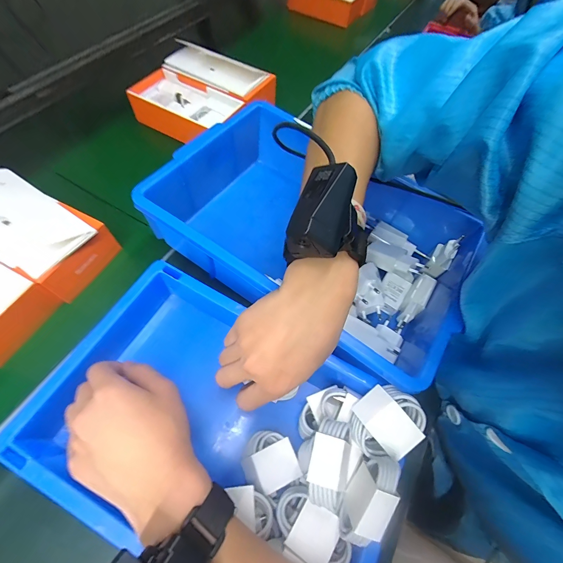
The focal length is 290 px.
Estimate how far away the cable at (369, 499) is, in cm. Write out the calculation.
Endpoints: (389, 457), (350, 542)
Real size ≈ 7.4 cm
Apparent size = √((389 − 350)² + (542 − 457)²) = 94 px
Distance = focal length × real size ÷ apparent size = 290 × 7.4 ÷ 94 = 22.8 cm
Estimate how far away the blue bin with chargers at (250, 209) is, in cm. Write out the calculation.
Endpoints: (166, 164), (461, 326)
Real size ≈ 43.5 cm
Apparent size = √((461 − 166)² + (326 − 164)²) = 337 px
Distance = focal length × real size ÷ apparent size = 290 × 43.5 ÷ 337 = 37.4 cm
